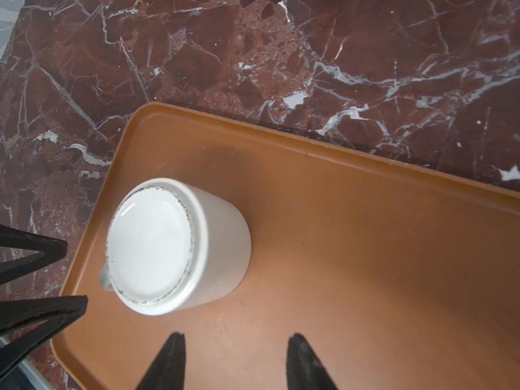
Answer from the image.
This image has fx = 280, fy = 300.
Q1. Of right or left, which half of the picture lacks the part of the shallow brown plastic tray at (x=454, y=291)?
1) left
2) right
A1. 1)

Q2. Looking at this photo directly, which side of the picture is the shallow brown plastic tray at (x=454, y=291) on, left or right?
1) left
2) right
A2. 2)

